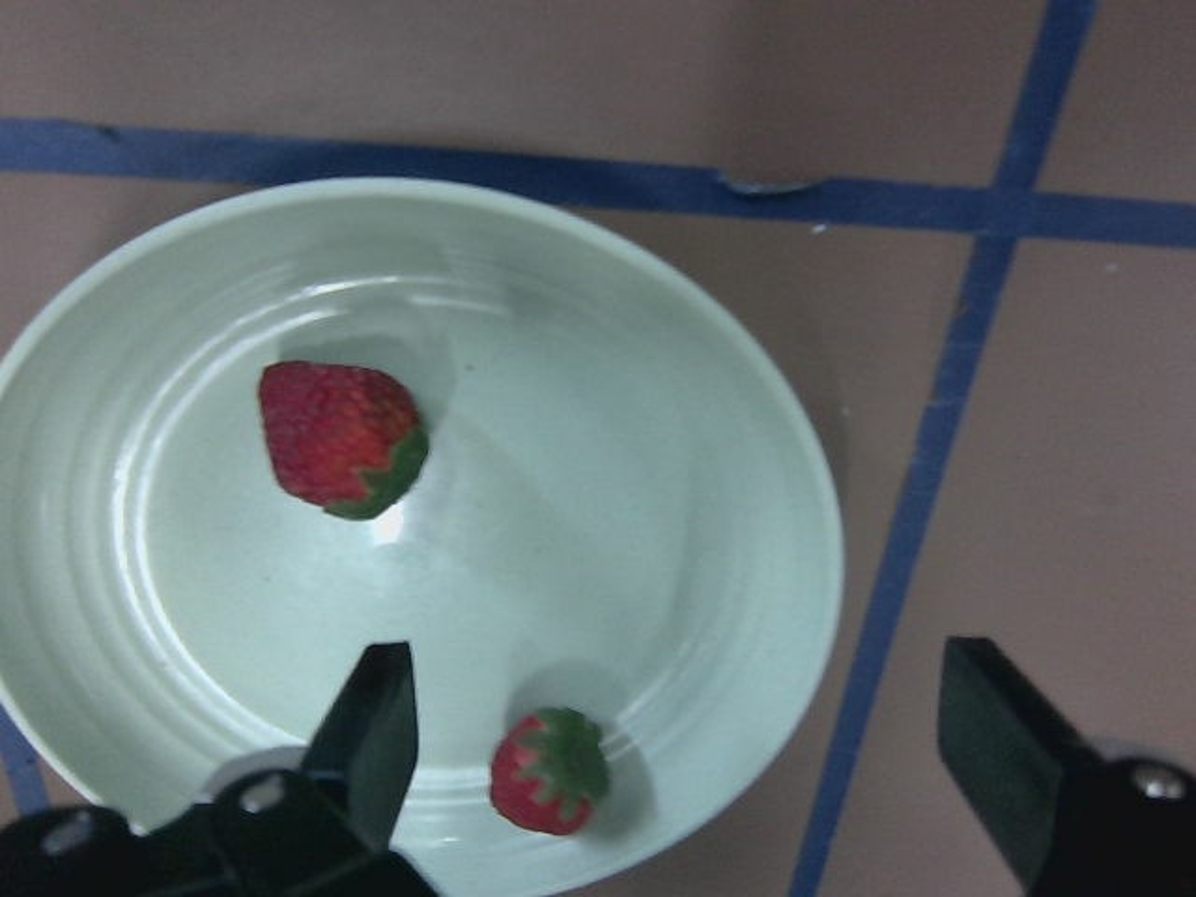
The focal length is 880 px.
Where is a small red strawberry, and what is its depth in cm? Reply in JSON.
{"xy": [346, 440], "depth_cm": 17.9}
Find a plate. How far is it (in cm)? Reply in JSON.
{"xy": [612, 546], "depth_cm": 21.7}
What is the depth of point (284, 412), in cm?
18.1
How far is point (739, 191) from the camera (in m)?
0.184
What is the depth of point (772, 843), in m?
0.279
